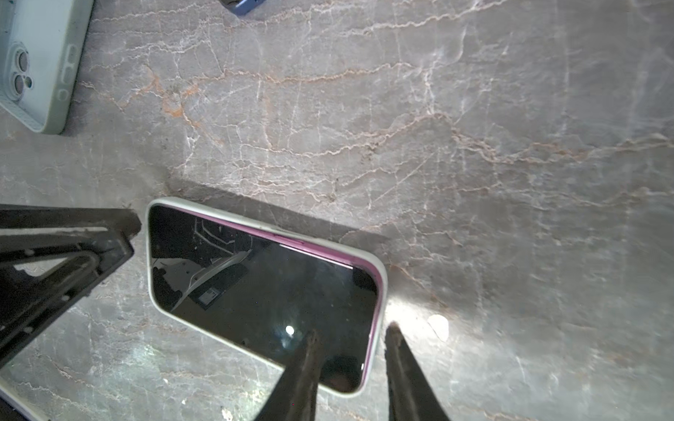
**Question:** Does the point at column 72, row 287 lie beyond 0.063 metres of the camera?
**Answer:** yes

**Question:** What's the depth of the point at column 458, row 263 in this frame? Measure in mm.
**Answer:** Maybe 117 millimetres.

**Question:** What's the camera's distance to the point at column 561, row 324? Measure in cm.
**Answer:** It's roughly 10.6 centimetres from the lens.

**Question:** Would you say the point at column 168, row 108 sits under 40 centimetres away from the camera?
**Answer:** yes

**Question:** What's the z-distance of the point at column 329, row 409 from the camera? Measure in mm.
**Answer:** About 152 millimetres.

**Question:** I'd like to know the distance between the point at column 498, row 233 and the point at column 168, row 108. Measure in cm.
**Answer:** Approximately 20.2 centimetres.

